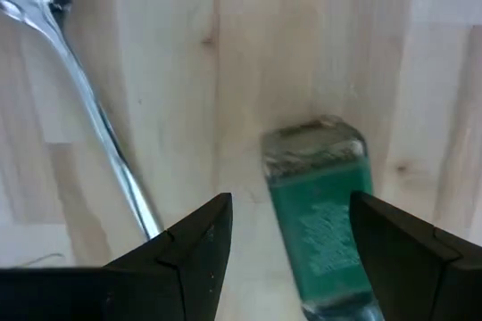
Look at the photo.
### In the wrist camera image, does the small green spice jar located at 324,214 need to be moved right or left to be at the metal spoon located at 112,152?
left

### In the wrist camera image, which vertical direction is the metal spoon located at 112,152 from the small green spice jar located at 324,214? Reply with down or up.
up

